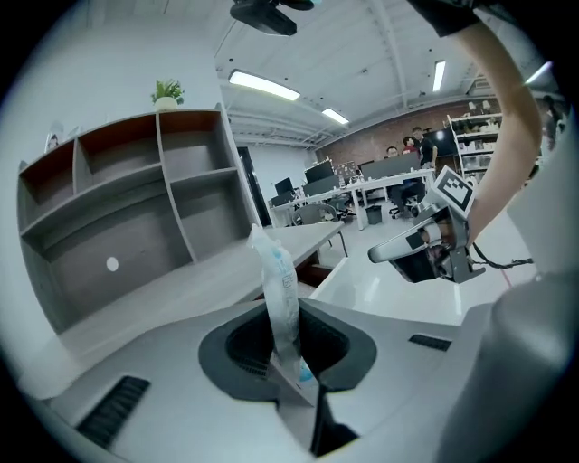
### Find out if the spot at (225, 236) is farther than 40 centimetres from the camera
yes

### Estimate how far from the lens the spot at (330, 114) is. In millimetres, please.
roughly 2384 millimetres

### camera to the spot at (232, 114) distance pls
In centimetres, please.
roughly 188.0 centimetres

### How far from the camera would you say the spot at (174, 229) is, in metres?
roughly 0.415 metres

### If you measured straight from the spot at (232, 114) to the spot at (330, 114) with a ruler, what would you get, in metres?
roughly 2.024 metres

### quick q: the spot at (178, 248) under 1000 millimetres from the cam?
yes

